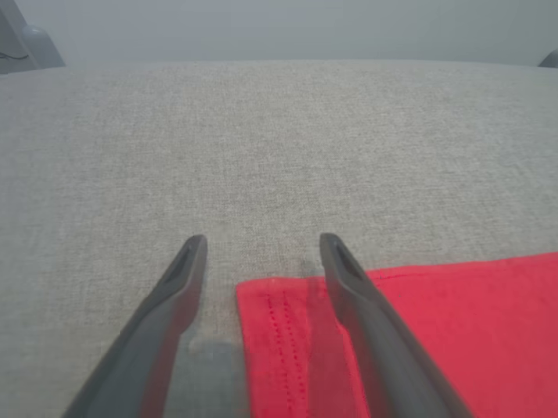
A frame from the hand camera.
Point <268, 137> is at a depth of 17.0 cm.
Point <204, 170> is at a depth of 15.3 cm.
Point <510, 293> is at a depth of 12.9 cm.
Point <425, 206> is at a depth of 15.3 cm.
